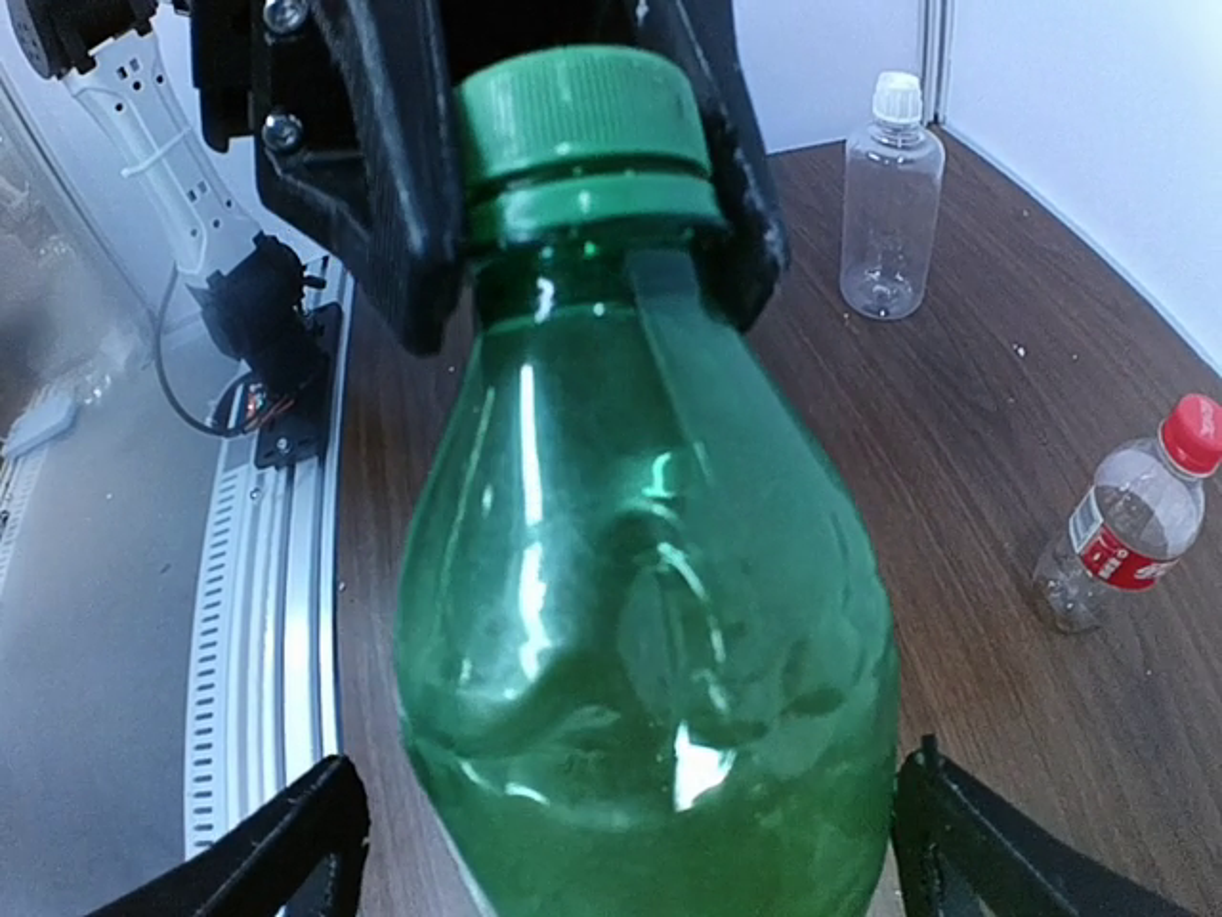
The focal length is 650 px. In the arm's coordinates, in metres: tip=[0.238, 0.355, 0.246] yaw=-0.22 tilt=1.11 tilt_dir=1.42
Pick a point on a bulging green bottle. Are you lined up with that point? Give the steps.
Bulging green bottle: at (646, 648)
Going straight down, the gripper lands at: (630, 801)
Error right in the image ≈ 0.009 m
Error up in the image ≈ 0.005 m
Image right, in the arm's axes = (cos(yaw), sin(yaw)) = (cos(-0.22), sin(-0.22)) = (0.976, -0.218)
Image up, in the arm's axes = (-sin(yaw), cos(yaw)) = (0.218, 0.976)
Move = error right × image right + error up × image up = 0.009 × (0.976, -0.218) + 0.005 × (0.218, 0.976) = (0.010, 0.003) m
Goal = tip + move = (0.238, 0.355) + (0.010, 0.003) = (0.248, 0.358) m
Distance to move = √(0.010² + 0.003²) = 0.010 m
Lined up (within 0.02 m)? 0.010 < 0.02, so yes
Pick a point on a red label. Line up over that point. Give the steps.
Red label: at (1117, 564)
Going straight down, the gripper lands at: (630, 801)
Error right in the image ≈ 0.208 m
Error up in the image ≈ 0.093 m
Image right, in the arm's axes = (cos(yaw), sin(yaw)) = (cos(-0.22), sin(-0.22)) = (0.976, -0.218)
Image up, in the arm's axes = (-sin(yaw), cos(yaw)) = (0.218, 0.976)
Move = error right × image right + error up × image up = 0.208 × (0.976, -0.218) + 0.093 × (0.218, 0.976) = (0.223, 0.045) m
Goal = tip + move = (0.238, 0.355) + (0.223, 0.045) = (0.461, 0.400) m
Distance to move = √(0.223² + 0.045²) = 0.227 m
Lined up already (within 0.02 m)? 0.227 ≥ 0.02, so no
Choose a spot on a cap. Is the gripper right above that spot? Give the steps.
Cap: at (898, 94)
Going straight down, the gripper lands at: (630, 801)
Error right in the image ≈ 0.171 m
Error up in the image ≈ 0.367 m
Image right, in the arm's axes = (cos(yaw), sin(yaw)) = (cos(-0.22), sin(-0.22)) = (0.976, -0.218)
Image up, in the arm's axes = (-sin(yaw), cos(yaw)) = (0.218, 0.976)
Move = error right × image right + error up × image up = 0.171 × (0.976, -0.218) + 0.367 × (0.218, 0.976) = (0.247, 0.321) m
Goal = tip + move = (0.238, 0.355) + (0.247, 0.321) = (0.485, 0.676) m
Distance to move = √(0.247² + 0.321²) = 0.405 m
Lined up (within 0.02 m)? 0.405 ≥ 0.02, so no
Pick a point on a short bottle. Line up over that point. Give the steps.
Short bottle: at (892, 157)
Going straight down, the gripper lands at: (630, 801)
Error right in the image ≈ 0.166 m
Error up in the image ≈ 0.359 m
Image right, in the arm's axes = (cos(yaw), sin(yaw)) = (cos(-0.22), sin(-0.22)) = (0.976, -0.218)
Image up, in the arm's axes = (-sin(yaw), cos(yaw)) = (0.218, 0.976)
Move = error right × image right + error up × image up = 0.166 × (0.976, -0.218) + 0.359 × (0.218, 0.976) = (0.240, 0.314) m
Goal = tip + move = (0.238, 0.355) + (0.240, 0.314) = (0.478, 0.669) m
Distance to move = √(0.240² + 0.314²) = 0.395 m
Lined up already (within 0.02 m)? 0.395 ≥ 0.02, so no
